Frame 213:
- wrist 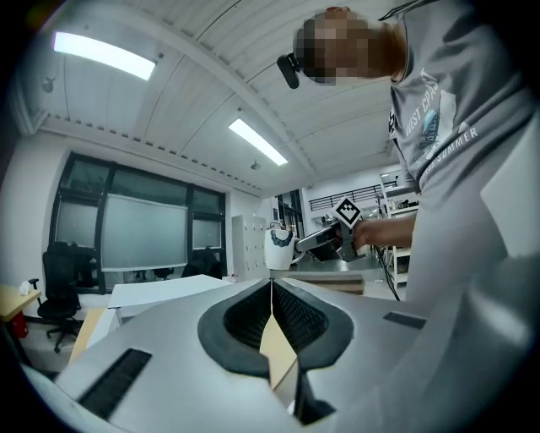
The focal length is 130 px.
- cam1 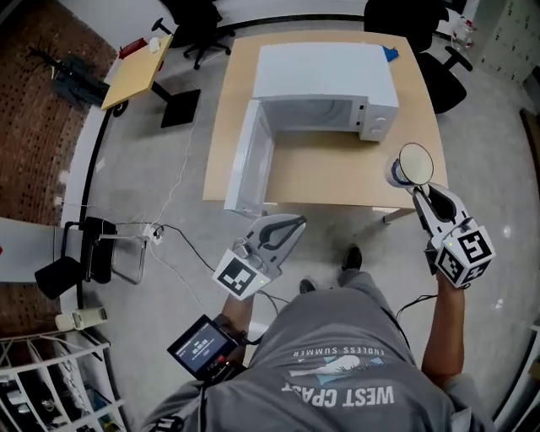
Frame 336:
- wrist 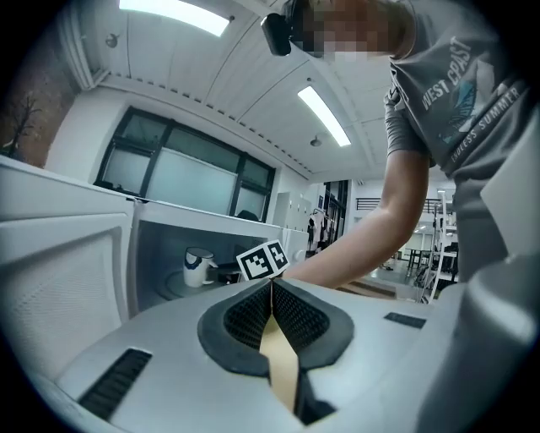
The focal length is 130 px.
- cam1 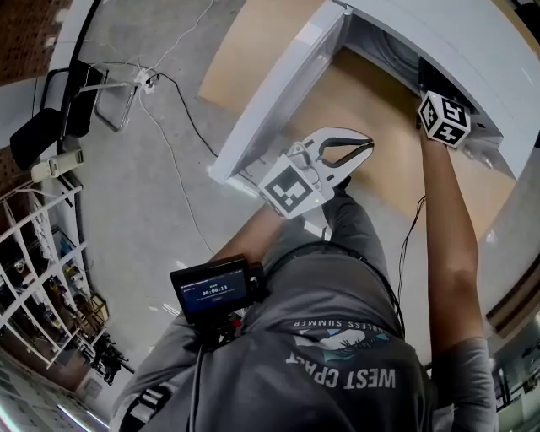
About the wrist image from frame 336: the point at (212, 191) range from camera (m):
2.5
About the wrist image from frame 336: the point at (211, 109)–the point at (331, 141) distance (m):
2.4
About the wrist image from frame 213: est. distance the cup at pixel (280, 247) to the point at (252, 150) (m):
2.5
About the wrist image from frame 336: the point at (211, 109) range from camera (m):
1.9
